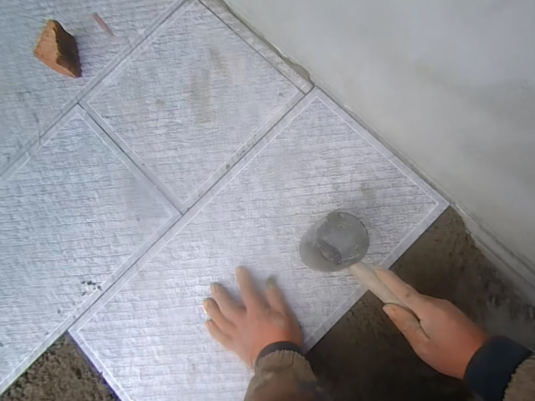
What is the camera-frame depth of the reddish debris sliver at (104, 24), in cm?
57.0
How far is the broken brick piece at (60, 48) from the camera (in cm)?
53.5
